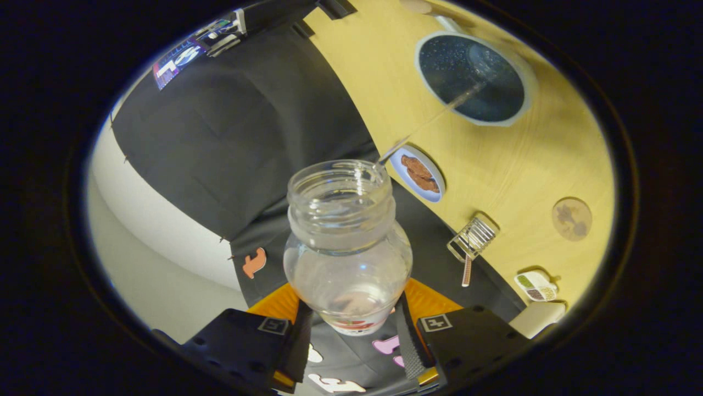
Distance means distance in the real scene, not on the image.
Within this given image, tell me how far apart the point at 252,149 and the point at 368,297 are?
3.589 feet

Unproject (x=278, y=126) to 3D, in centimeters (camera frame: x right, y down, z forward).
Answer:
(-43.5, -49.8, 84.0)

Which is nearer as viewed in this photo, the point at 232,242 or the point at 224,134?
the point at 224,134

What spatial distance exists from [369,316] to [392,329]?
685 mm

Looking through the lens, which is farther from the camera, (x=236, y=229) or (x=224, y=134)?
(x=236, y=229)

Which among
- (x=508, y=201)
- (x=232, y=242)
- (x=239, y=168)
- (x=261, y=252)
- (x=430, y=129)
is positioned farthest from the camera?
(x=232, y=242)

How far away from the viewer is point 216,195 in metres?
0.976

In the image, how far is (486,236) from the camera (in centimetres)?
28.5

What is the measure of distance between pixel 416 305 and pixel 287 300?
0.080 m

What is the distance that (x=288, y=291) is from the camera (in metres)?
0.104

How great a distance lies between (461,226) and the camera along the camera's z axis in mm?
462

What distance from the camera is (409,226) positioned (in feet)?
2.440

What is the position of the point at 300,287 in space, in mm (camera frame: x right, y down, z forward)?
(-30, 50, 83)

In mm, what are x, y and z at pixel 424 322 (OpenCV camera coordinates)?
(33, 66, 65)

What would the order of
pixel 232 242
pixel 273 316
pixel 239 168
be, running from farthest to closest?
pixel 232 242 > pixel 239 168 > pixel 273 316

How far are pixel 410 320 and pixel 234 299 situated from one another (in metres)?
2.958

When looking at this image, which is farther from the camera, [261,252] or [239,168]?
[261,252]

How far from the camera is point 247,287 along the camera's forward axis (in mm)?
1010

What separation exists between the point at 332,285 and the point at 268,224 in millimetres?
1258

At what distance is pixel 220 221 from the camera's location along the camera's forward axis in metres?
1.141

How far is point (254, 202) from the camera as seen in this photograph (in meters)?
1.146

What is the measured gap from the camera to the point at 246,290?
1.003 m

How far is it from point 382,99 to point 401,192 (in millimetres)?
577
